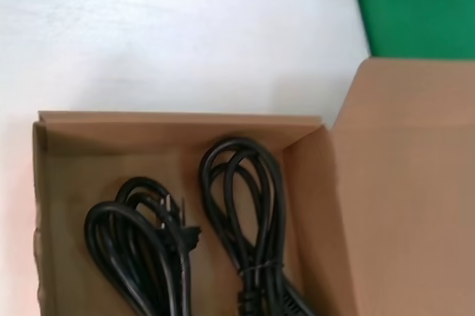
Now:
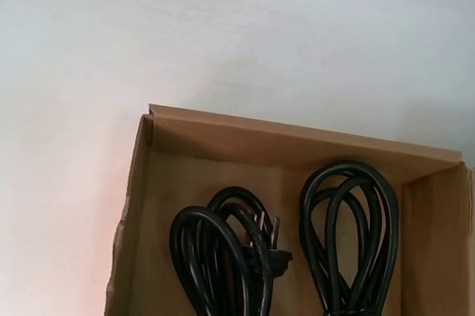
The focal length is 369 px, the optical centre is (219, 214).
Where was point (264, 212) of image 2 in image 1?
[168, 195]
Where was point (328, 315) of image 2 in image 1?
[241, 273]
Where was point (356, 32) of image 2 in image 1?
[221, 18]
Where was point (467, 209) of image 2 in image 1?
[333, 162]
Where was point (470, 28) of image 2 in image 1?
[314, 8]
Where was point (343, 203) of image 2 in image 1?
[235, 174]
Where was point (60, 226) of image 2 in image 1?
out of view
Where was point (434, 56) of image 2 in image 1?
[290, 35]
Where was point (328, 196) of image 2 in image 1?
[222, 171]
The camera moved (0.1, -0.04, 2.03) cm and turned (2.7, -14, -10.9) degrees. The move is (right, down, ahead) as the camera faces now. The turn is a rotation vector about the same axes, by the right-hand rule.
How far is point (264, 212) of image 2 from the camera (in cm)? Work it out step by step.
Same point in image 1: (168, 195)
Lens distortion: small
Without the rotation = (168, 195) rotated by (-2.7, 14, 10.9) degrees = (261, 212)
Shift in x = 261 - 264 = -3 px, too small to triangulate
Depth by eye: about 20.4 cm
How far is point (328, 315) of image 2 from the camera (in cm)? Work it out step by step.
Same point in image 1: (241, 273)
Lens distortion: small
Without the rotation = (241, 273) rotated by (-2.7, 14, 10.9) degrees = (321, 306)
Shift in y = 306 - 315 = -9 px, too small to triangulate
Depth by eye: about 19.9 cm
